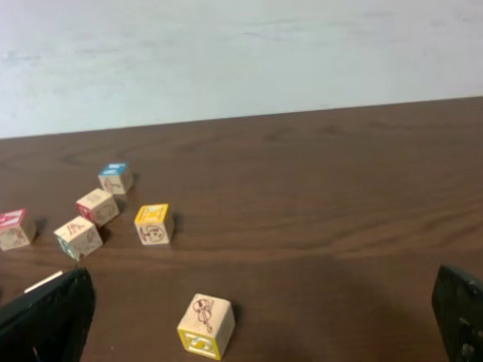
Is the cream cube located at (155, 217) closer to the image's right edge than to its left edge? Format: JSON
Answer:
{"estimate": "no"}
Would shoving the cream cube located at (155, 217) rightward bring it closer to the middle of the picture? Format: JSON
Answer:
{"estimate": "yes"}
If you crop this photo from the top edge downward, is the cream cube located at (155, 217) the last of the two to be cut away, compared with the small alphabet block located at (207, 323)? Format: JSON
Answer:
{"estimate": "no"}
